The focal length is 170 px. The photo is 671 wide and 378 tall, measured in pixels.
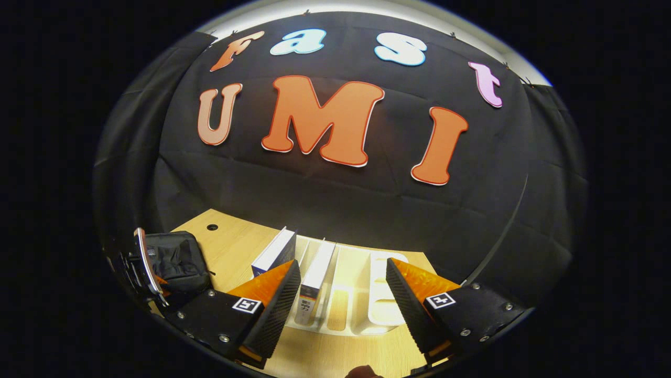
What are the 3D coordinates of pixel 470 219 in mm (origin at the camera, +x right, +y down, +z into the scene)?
(608, 136, 576)

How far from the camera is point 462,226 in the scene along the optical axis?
1.954 feet

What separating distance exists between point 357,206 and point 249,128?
51.9cm

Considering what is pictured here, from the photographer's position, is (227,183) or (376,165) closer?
(376,165)

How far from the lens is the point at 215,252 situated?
1.568 feet

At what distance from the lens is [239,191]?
0.658 metres

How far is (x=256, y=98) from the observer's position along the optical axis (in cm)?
46.5

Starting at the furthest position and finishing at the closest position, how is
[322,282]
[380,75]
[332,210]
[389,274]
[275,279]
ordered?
[332,210] → [380,75] → [322,282] → [389,274] → [275,279]

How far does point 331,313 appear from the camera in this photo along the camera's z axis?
0.346 m

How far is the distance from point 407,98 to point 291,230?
73.7 cm

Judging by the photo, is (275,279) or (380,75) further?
(380,75)

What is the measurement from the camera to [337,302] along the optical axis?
1.286 feet

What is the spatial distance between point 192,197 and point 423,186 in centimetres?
120.2

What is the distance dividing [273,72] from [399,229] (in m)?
0.845

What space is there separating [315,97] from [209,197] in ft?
2.474

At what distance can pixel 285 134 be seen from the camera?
1.678 feet

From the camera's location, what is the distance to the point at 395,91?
413mm

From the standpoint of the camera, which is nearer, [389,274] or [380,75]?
[389,274]

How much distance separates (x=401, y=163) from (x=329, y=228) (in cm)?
40.0

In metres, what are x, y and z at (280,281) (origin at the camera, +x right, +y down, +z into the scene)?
(-0.043, 0.076, 0.107)

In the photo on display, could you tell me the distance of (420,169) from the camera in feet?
1.676

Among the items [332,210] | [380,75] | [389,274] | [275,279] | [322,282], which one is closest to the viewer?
[275,279]

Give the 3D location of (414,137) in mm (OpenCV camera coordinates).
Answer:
(250, -202, 468)
